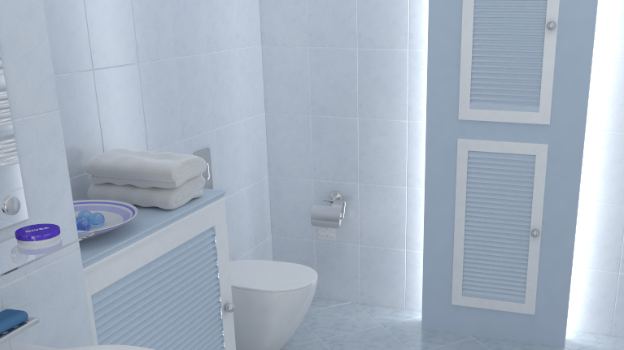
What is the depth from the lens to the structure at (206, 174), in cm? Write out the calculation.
Edge pixels: (200, 149), (212, 188)
Physical size across the view ≈ 18.1 cm
Size in pixels = √((212 − 200)² + (188 − 149)²) = 41 px
Focal length ≈ 720 px
Depth = focal length × physical size / size in pixels = 720 × 18.1 / 41 = 317.9 cm
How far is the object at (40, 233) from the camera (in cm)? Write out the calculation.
Edge pixels: (15, 235), (60, 229)
Physical size across the view ≈ 9.3 cm
Size in pixels = √((60 − 15)² + (235 − 229)²) = 45 px
Depth = focal length × physical size / size in pixels = 720 × 9.3 / 45 = 148.8 cm
